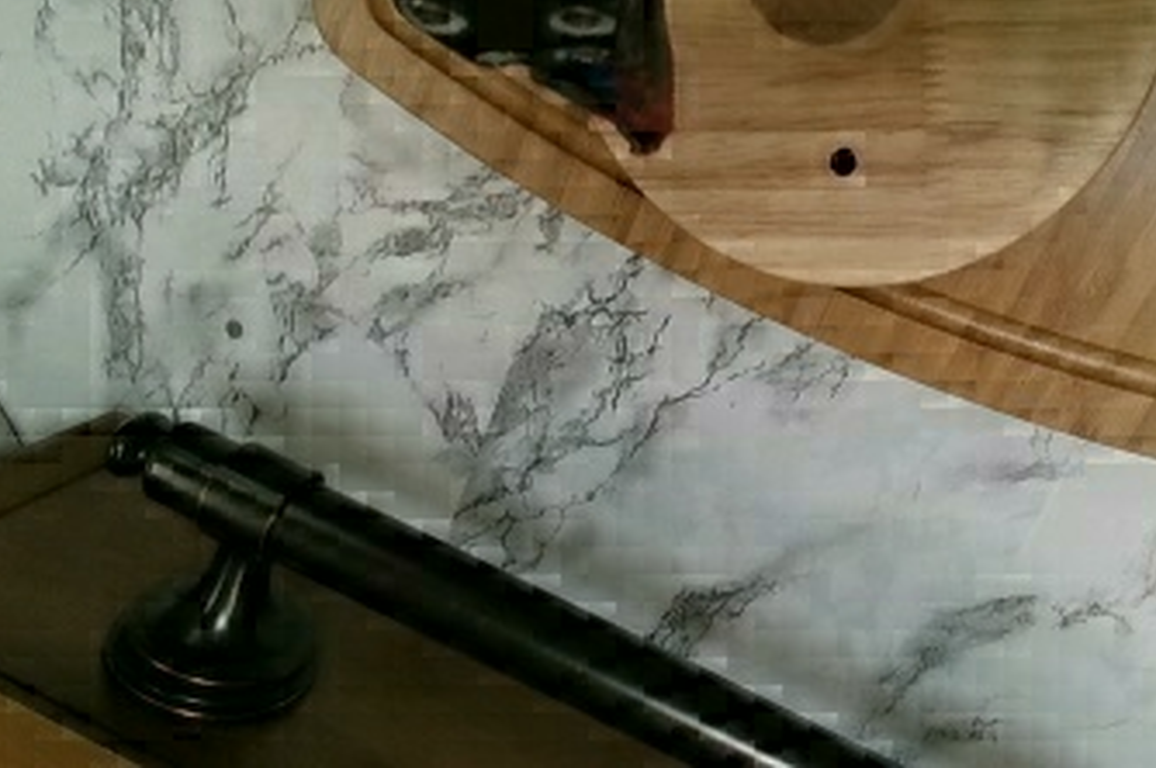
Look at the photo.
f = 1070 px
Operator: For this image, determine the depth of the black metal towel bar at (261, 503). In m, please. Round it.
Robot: 0.26 m
